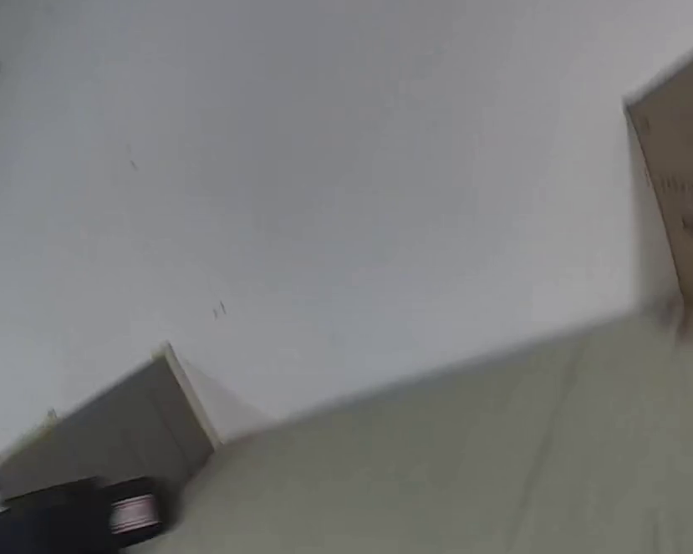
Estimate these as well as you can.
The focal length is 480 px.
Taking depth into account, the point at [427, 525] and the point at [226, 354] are 101.3cm apart.
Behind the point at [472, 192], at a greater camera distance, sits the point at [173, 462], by 19.4cm.
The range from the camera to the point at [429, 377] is 122.8cm.
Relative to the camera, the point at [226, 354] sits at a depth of 147.5cm.
